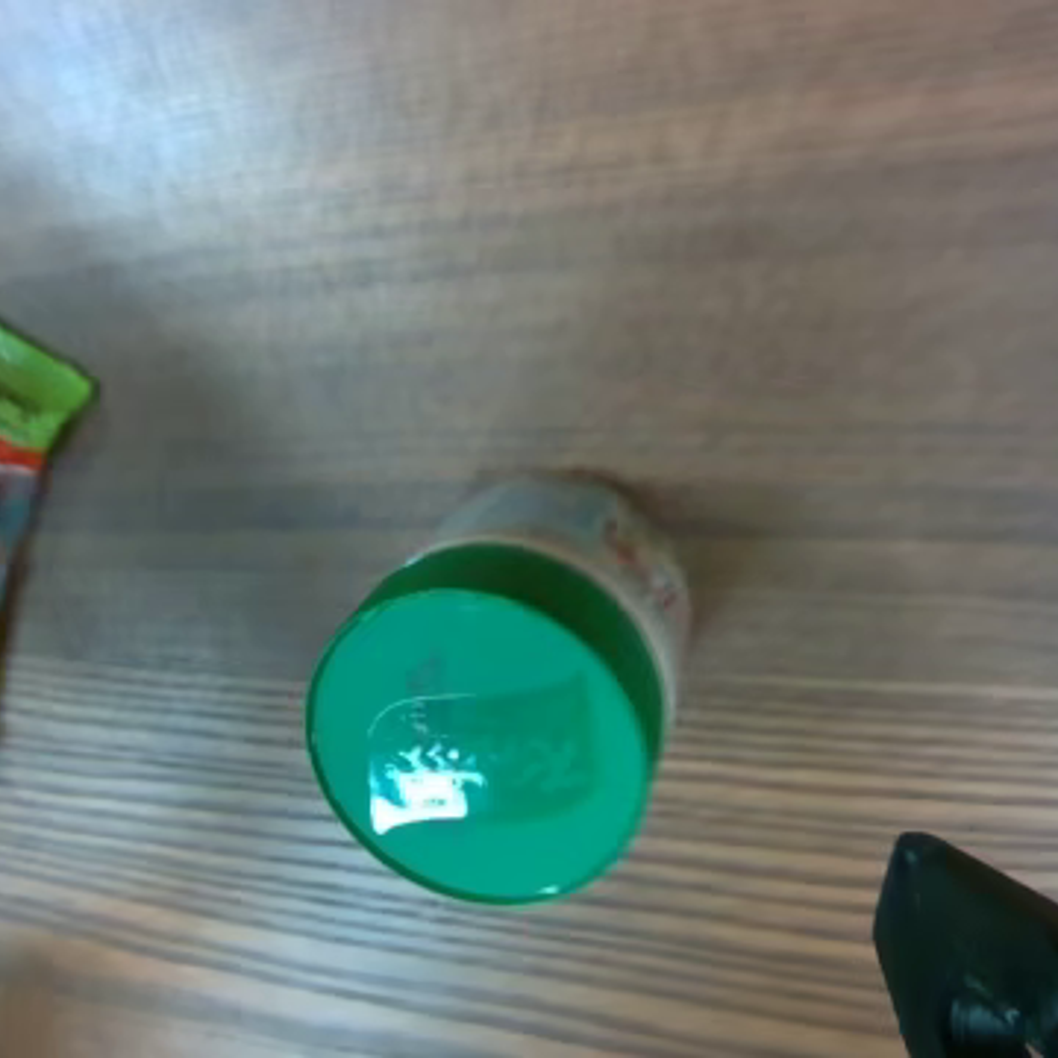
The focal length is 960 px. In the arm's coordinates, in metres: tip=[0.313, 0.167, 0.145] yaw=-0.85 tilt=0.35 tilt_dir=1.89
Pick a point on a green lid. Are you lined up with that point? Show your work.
Green lid: at (483, 709)
Spot straight below the gripper: (564, 609)
Gap right in the image: about -0.012 m
Gap up in the image: about -0.018 m
Image right, in the arm's axes = (cos(yaw), sin(yaw)) = (cos(-0.85), sin(-0.85)) = (0.660, -0.751)
Image up, in the arm's axes = (-sin(yaw), cos(yaw)) = (0.751, 0.660)
Move = gap right * image right + gap up * image up = -0.012 * (0.660, -0.751) + (-0.018) * (0.751, 0.660) = (-0.021, -0.003) m
New position = tip + move = (0.313, 0.167) + (-0.021, -0.003) = (0.292, 0.164) m
Length of the move = sqrt((-0.021)^2 + (-0.003)^2) = 0.021 m
Lined up (within 0.02 m)? 0.021 >= 0.02, so no
